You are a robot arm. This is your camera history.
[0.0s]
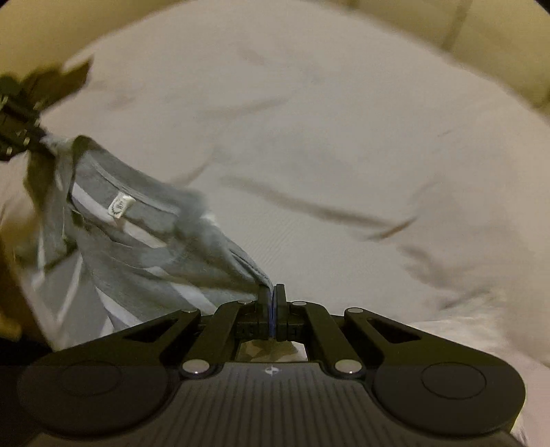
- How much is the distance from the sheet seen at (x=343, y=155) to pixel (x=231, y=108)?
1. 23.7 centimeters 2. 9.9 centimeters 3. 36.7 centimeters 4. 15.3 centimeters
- 1
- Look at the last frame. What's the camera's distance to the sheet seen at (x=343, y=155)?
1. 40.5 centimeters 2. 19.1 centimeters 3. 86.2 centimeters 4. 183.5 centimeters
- 1
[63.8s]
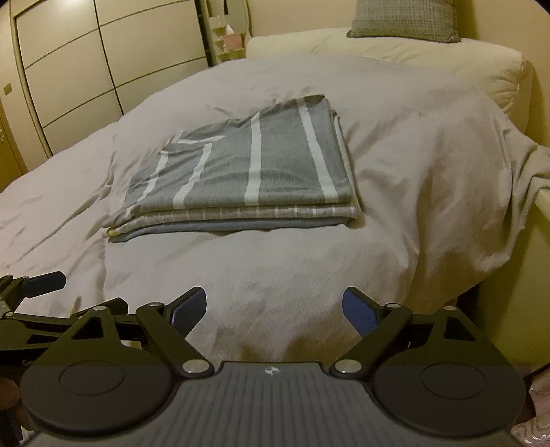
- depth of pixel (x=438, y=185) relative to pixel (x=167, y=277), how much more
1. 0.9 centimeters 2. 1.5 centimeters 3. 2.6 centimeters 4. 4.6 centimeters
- 4
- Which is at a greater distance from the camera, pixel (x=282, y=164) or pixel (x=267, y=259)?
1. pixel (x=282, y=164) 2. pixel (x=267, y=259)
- 1
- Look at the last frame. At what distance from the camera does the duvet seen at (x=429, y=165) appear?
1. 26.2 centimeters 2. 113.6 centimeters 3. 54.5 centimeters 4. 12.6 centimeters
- 1
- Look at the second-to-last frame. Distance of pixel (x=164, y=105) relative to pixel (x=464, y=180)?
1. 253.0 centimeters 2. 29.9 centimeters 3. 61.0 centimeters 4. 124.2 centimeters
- 3
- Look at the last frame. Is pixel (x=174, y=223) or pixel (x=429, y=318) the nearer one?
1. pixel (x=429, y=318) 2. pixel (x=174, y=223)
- 1
